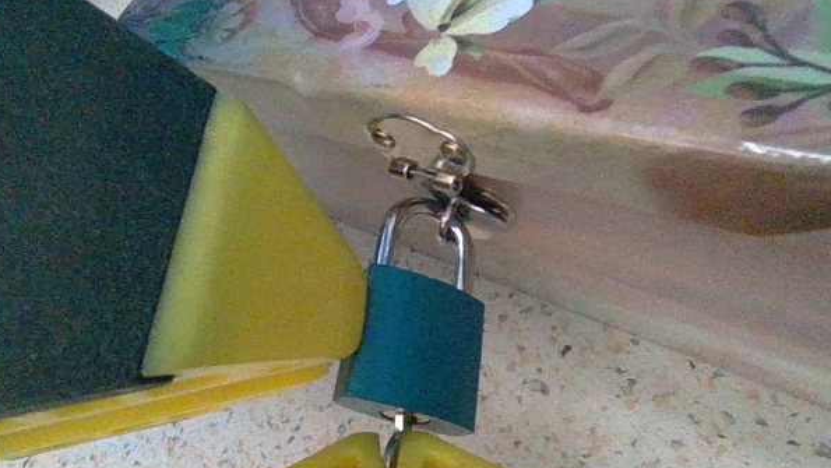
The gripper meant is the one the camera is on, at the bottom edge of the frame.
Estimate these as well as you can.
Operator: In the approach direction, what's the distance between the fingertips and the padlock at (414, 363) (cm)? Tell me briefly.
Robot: 0.5 cm in the pointing direction.
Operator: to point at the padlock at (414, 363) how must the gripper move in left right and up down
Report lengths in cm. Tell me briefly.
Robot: It needs 0.3 cm right and 1.7 cm up.
